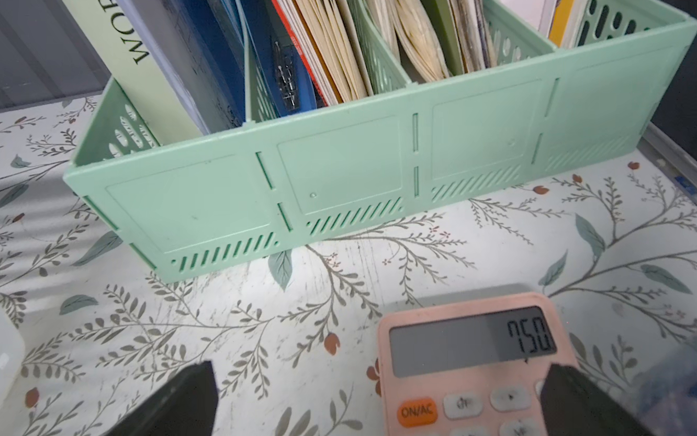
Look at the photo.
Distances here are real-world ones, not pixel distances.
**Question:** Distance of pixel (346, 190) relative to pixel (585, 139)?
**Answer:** ~16.9 cm

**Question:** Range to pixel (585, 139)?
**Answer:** ~22.5 cm

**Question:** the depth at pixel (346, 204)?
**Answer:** ~22.4 cm

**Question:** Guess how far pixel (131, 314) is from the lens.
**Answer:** ~23.2 cm

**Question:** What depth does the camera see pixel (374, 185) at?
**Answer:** ~21.6 cm

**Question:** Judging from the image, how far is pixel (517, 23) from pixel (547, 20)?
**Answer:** ~6.1 cm

